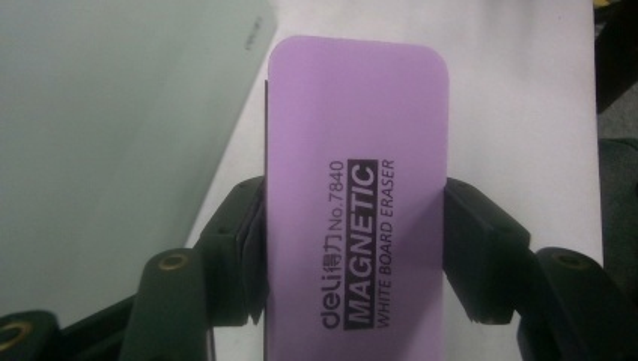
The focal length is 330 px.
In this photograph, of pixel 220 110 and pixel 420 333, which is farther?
pixel 220 110

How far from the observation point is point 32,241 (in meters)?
0.09

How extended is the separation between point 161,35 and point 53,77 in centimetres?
4.2

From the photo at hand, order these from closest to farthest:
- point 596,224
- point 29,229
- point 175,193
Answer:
point 29,229
point 175,193
point 596,224

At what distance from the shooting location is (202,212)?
0.15 meters

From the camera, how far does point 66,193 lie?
0.10 m

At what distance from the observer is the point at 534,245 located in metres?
0.16

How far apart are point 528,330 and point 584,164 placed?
15.1cm

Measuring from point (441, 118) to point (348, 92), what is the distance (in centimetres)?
2.5

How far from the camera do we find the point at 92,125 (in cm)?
10.2

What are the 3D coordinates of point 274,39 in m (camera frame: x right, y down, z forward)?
(-0.026, -0.081, 0.188)

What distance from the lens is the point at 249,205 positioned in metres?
0.08

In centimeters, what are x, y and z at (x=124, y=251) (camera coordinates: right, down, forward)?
(-7.1, 2.6, 11.8)

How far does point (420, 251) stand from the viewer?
0.08 metres

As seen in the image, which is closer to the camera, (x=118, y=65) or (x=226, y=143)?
(x=118, y=65)

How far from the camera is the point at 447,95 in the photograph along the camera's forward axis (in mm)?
83

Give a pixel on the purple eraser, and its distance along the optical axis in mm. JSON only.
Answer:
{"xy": [354, 196], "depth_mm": 78}

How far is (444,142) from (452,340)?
102mm
